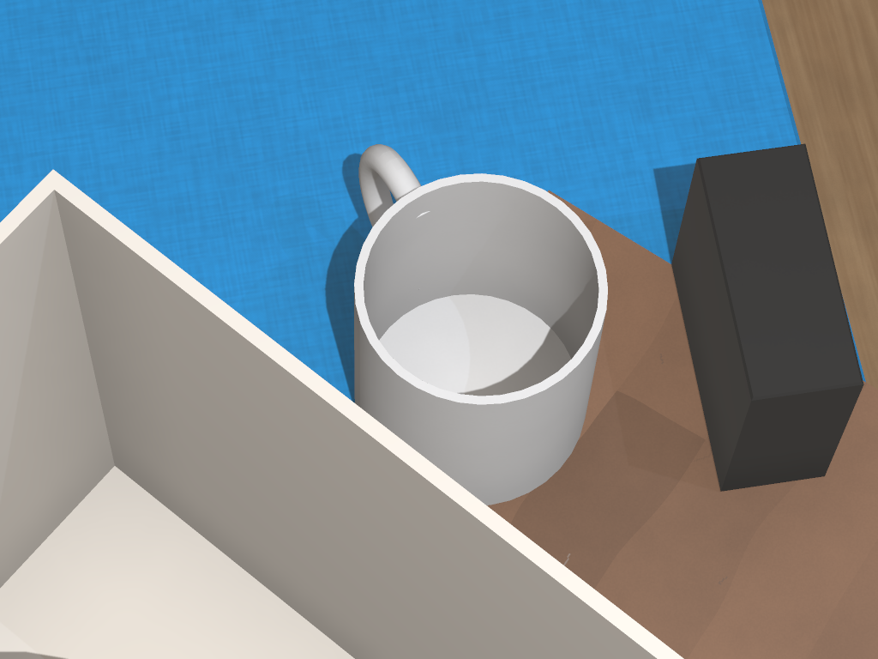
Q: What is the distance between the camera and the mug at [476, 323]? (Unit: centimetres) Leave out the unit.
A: 101.9
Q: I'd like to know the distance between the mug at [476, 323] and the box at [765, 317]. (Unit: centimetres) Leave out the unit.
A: 12.8
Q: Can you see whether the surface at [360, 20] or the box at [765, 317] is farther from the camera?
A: surface at [360, 20]
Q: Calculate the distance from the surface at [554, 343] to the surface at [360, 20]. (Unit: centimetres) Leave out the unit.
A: 15.3
